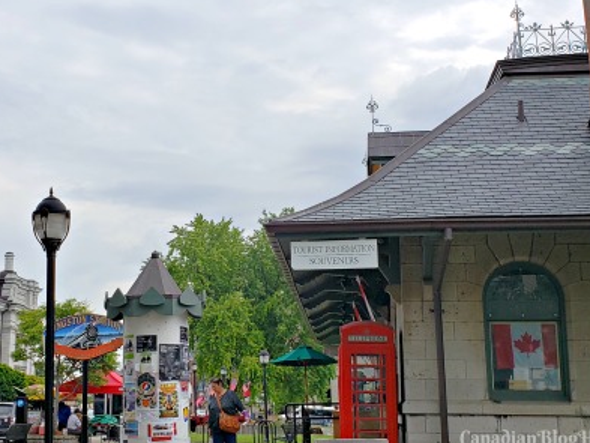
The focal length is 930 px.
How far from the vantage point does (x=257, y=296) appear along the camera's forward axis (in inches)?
2591

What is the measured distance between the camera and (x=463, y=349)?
1345 cm

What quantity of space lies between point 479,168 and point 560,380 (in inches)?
132

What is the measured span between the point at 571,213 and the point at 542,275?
1.37 metres

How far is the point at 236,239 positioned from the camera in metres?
61.8

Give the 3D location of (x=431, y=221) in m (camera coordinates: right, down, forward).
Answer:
(1.85, 0.00, 12.76)

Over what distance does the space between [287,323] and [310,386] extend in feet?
15.2

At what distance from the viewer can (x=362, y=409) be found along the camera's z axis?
1424cm

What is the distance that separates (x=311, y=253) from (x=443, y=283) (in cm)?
214

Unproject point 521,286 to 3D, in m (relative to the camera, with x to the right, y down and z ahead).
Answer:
(3.31, 0.95, 13.83)

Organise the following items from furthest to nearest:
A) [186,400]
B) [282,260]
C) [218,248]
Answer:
[218,248] → [282,260] → [186,400]

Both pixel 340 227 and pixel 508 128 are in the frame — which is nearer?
pixel 340 227

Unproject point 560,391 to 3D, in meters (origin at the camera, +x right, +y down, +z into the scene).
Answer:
(3.76, 2.41, 13.46)

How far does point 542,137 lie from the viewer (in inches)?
599

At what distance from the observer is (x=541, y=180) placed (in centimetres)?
1400

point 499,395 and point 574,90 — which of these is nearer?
point 499,395

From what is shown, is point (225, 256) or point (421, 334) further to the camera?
point (225, 256)

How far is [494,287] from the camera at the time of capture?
544 inches

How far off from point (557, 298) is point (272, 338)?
167 ft

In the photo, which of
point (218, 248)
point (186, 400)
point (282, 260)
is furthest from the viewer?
point (218, 248)

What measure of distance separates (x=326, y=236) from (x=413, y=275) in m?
1.52

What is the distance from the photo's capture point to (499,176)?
46.6 feet

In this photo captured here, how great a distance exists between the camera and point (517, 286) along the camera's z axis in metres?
13.8
